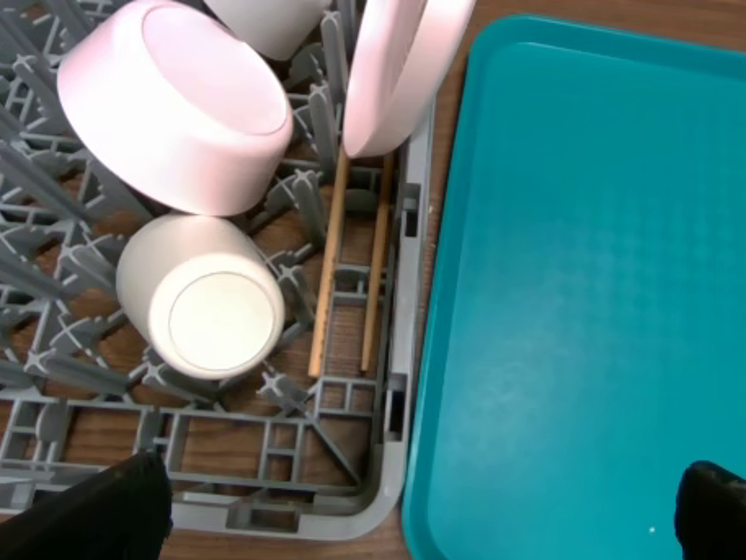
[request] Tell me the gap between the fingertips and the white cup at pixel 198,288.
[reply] I'd put it at 15.9 centimetres.
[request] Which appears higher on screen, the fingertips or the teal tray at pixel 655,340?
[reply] In the image, the teal tray at pixel 655,340 appears higher than the fingertips.
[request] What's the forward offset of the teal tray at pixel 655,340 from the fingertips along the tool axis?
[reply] Looks like 23.7 centimetres.
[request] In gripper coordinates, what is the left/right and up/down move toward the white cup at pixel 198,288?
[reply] The sideways and vertical offset from the gripper's axis to the white cup at pixel 198,288 is 9.4 centimetres to the left and 2.1 centimetres down.
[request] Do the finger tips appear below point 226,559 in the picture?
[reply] No.
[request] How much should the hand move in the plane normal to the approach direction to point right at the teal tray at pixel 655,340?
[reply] You'd move 15.4 centimetres to the right and 11.1 centimetres down.
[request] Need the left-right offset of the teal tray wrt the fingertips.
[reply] 15.4 centimetres to the right, roughly.
